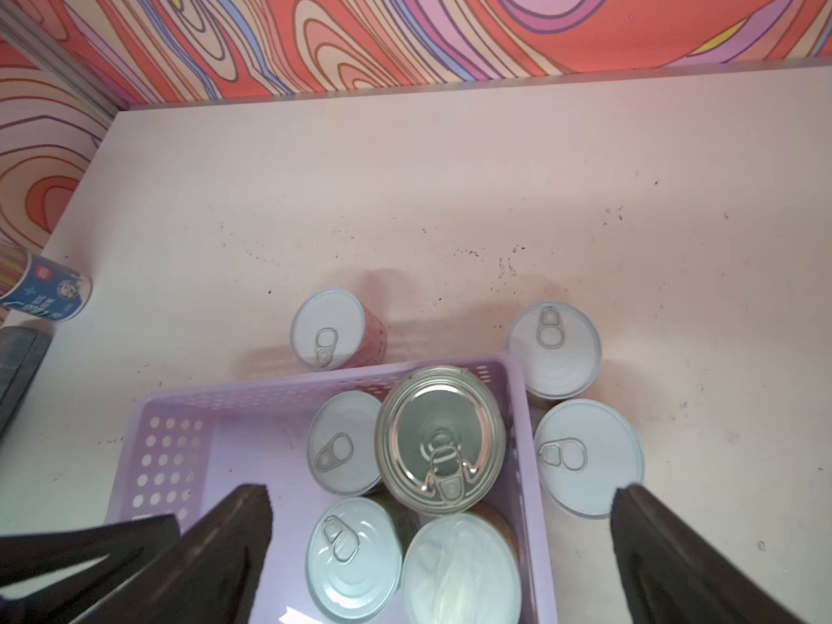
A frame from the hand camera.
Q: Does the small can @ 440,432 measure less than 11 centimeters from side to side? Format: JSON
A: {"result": true}
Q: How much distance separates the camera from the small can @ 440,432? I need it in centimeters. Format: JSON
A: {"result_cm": 23.9}
